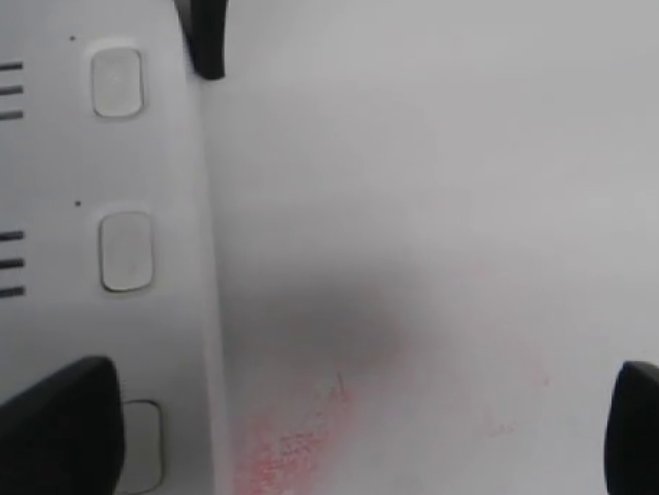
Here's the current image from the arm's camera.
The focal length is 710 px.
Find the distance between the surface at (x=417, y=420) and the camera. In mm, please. 179 millimetres
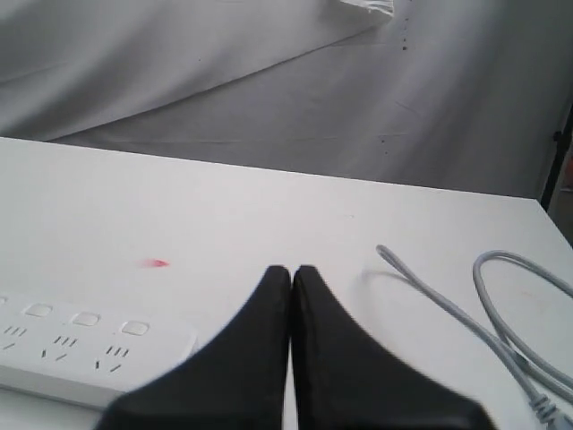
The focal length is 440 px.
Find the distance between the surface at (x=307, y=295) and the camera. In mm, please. 97 millimetres
